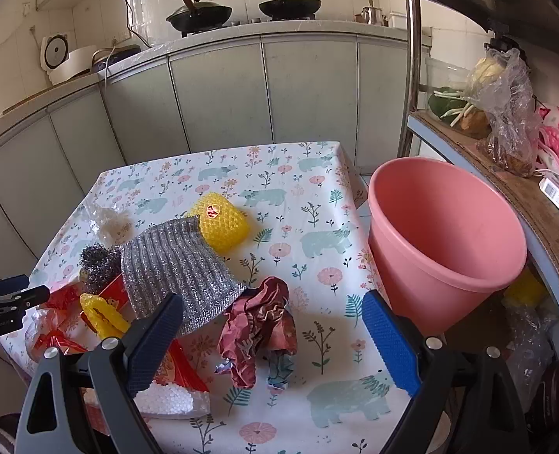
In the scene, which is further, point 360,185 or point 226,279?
point 360,185

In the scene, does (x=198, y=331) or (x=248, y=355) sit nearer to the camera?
(x=248, y=355)

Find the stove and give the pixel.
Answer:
(204,30)

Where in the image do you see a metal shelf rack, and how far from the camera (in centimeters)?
(412,54), 41.6 centimeters

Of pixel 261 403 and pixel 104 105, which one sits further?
pixel 104 105

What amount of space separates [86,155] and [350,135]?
1198 millimetres

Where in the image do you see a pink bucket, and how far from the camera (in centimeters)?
[443,243], 34.6 centimeters

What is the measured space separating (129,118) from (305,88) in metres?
0.82

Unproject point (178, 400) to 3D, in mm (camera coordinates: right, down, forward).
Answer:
(-67, 118, 120)

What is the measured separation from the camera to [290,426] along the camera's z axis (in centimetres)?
11.9

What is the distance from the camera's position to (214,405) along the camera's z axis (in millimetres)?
136

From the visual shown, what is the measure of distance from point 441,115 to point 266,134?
77.0 centimetres

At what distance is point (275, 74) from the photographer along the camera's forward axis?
2.773ft

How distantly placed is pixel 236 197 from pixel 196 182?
9.3cm

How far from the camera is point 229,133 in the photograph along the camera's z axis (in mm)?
1014

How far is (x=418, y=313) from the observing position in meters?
0.23

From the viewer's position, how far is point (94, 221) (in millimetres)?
262

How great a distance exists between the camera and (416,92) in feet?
1.57

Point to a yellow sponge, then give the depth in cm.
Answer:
[221, 219], 26.1 cm

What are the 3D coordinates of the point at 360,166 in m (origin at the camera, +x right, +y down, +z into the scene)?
(0.421, -0.309, 1.163)

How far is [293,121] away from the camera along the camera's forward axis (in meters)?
0.99

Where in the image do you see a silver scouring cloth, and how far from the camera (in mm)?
(180,268), 172 mm

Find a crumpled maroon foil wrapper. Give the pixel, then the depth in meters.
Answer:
(260, 328), 0.144 meters
